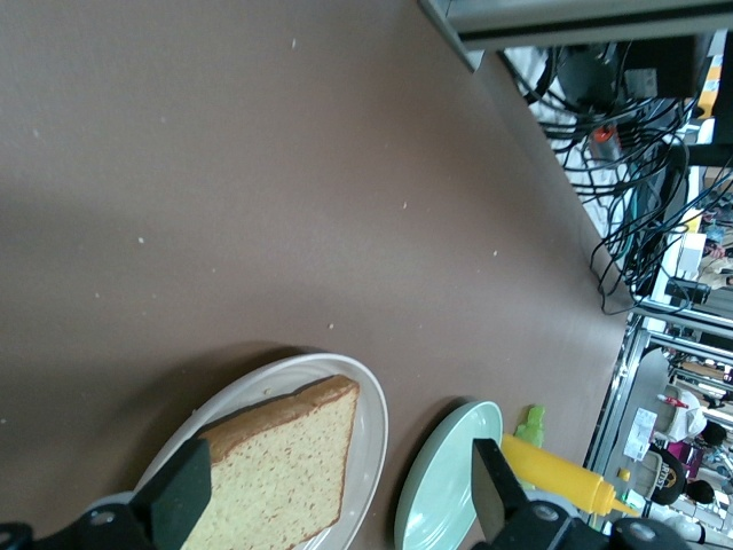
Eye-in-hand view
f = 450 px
- measured depth of the bread at 282,465 (m): 0.26
- point 600,275 z-depth (m): 0.86
- point 514,272 to the bread at 282,465 straight line (m): 0.36
- camera-to-point 286,314 distance (m): 0.27
- point 535,123 range from camera (m): 0.47
